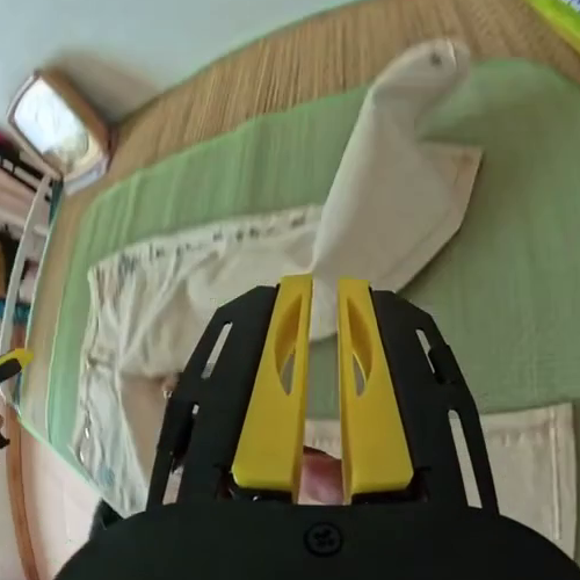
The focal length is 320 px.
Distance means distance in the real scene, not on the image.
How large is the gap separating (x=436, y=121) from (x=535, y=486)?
39.5 cm

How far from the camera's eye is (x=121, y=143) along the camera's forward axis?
776 mm

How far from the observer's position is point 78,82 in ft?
2.197

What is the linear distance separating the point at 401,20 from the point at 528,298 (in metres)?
0.474

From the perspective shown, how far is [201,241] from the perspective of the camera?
0.474 m

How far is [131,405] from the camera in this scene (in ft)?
1.449

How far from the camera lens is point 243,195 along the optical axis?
45.5 centimetres

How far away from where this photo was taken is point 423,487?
0.056m

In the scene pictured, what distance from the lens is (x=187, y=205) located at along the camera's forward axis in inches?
20.46

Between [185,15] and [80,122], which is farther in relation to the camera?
[80,122]

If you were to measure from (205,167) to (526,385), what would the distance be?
540 millimetres

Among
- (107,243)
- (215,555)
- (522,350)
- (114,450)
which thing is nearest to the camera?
(215,555)

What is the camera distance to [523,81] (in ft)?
0.913

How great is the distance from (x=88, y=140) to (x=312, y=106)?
70.2cm

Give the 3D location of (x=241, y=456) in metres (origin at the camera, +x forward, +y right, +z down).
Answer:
(0.064, -0.011, 0.035)

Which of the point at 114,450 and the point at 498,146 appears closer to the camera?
the point at 498,146

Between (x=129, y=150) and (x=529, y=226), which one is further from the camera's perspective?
(x=129, y=150)

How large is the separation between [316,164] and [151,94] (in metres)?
0.633

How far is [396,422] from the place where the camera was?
0.068 m

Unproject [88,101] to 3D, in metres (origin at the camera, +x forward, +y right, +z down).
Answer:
(0.739, -0.582, -0.523)

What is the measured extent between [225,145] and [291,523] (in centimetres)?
55.3

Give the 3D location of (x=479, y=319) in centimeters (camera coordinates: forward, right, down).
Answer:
(25.9, 16.9, 2.7)

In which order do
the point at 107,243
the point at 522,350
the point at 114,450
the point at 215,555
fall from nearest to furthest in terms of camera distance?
the point at 215,555
the point at 522,350
the point at 114,450
the point at 107,243
